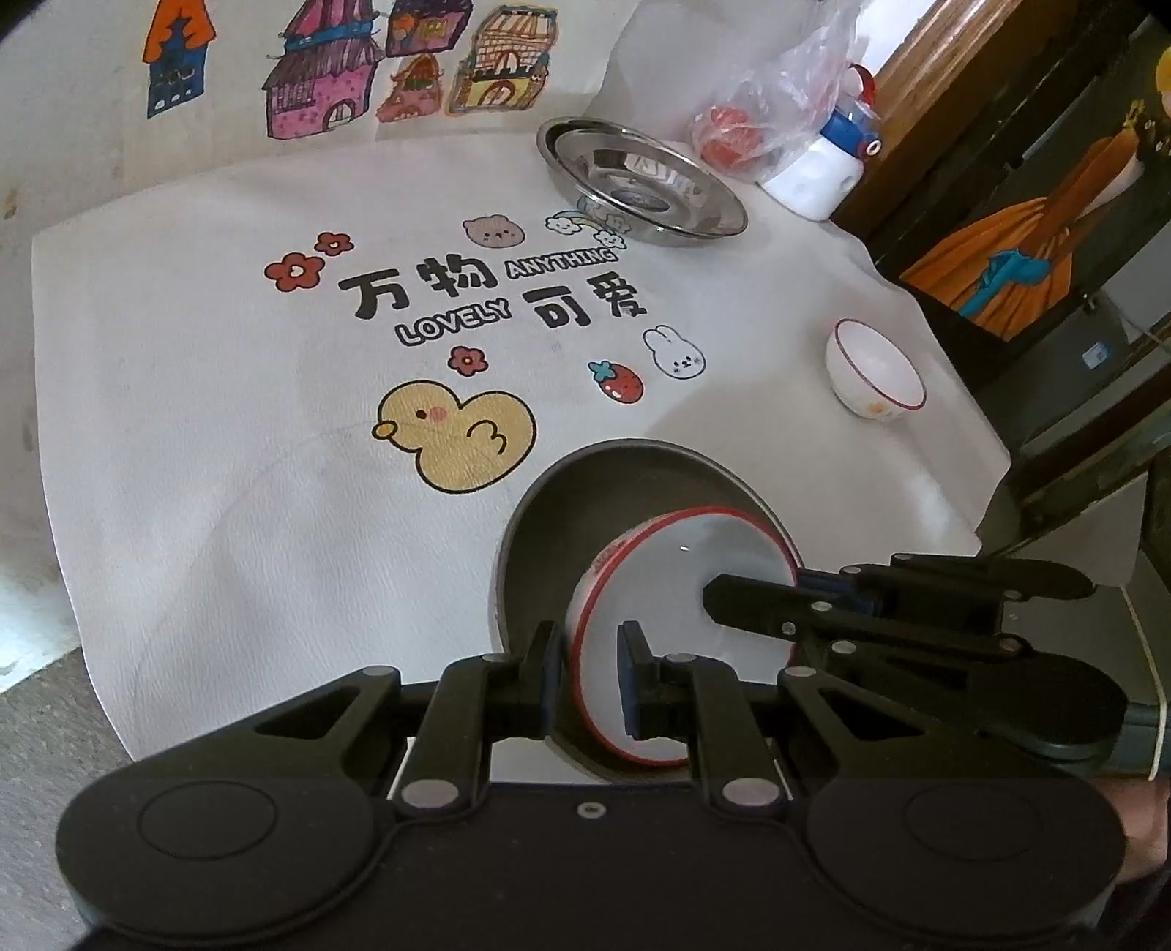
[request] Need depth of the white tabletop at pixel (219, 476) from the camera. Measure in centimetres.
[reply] From where the picture was taken, the white tabletop at pixel (219, 476) is about 17.8cm away.
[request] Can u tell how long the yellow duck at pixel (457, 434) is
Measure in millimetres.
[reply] The longest measurement of the yellow duck at pixel (457, 434) is around 70mm.
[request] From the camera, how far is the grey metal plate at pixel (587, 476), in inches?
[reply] The grey metal plate at pixel (587, 476) is at a depth of 7.3in.
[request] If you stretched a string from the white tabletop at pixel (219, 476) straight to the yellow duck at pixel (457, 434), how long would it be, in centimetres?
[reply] Measured point to point, the white tabletop at pixel (219, 476) and the yellow duck at pixel (457, 434) are 10.4cm apart.
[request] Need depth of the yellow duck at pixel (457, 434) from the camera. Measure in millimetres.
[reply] The yellow duck at pixel (457, 434) has a depth from the camera of 231mm.
